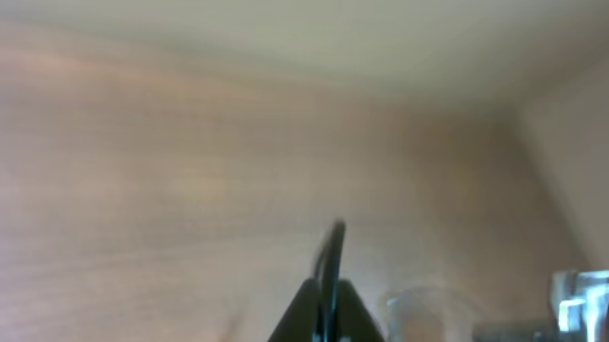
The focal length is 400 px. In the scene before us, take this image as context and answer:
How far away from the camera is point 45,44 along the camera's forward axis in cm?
38.9

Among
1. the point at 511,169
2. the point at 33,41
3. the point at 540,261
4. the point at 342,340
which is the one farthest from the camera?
the point at 511,169

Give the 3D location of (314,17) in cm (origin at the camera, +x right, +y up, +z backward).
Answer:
(1.3, 19.0, -48.6)

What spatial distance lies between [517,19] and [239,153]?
464 mm

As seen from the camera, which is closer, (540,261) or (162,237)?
(162,237)

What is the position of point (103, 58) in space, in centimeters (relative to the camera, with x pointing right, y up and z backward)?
(-20.3, 11.5, -41.1)

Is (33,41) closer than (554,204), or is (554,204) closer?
(33,41)

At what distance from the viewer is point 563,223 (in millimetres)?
729

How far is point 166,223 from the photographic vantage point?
0.37 metres

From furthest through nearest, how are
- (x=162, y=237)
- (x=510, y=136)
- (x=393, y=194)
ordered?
(x=510, y=136)
(x=393, y=194)
(x=162, y=237)

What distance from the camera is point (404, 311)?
0.45m

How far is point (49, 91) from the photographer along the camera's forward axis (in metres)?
0.37

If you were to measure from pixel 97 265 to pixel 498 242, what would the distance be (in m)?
0.54

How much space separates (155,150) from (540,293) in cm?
58.8

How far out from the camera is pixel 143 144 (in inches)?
15.44

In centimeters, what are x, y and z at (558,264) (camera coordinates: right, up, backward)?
(43.6, -16.0, -65.6)

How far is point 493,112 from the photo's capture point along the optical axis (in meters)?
0.79

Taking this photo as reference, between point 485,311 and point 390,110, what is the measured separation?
317 millimetres

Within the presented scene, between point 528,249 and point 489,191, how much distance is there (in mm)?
112

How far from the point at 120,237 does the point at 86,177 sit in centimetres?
6.1

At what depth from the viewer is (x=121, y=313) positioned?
0.32 m

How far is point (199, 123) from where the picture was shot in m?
0.43
